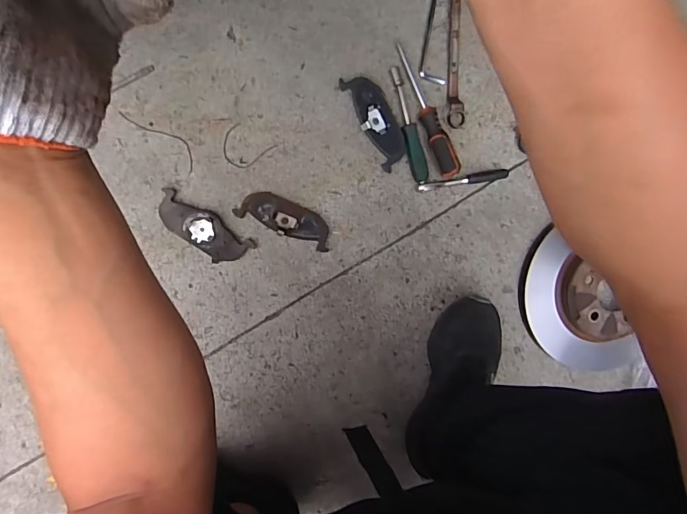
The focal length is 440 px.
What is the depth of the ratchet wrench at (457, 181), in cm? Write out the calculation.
Edge pixels: (417, 189), (509, 173)
True size across the view ~ 14.0 cm
Size in pixels = sqrt((509 - 417)**2 + (189 - 173)**2) = 93 px
Depth = focal length * true size / size in pixels = 440 * 14.0 / 93 = 66.2 cm
